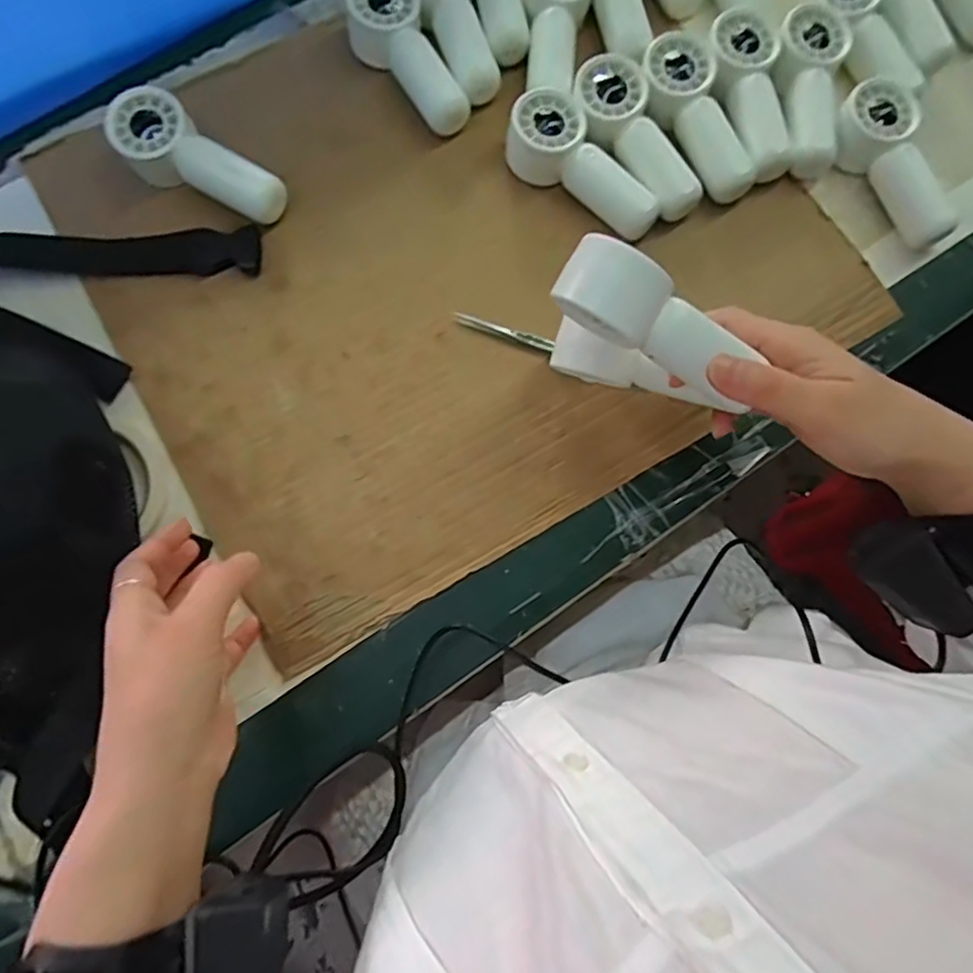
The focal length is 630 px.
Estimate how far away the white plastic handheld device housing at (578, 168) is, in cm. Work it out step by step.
Edges: (520, 95), (638, 240)
Physical span ≈ 12.0 cm
Apparent span = √((638 − 520)² + (240 − 95)²) = 187 px
Distance = focal length × physical span ÷ apparent span = 630 × 12.0 ÷ 187 = 40.4 cm
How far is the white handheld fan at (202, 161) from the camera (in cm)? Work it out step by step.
Edges: (114, 98), (273, 224)
Physical span ≈ 12.8 cm
Apparent span = √((273 − 114)² + (224 − 98)²) = 203 px
Distance = focal length × physical span ÷ apparent span = 630 × 12.8 ÷ 203 = 39.7 cm
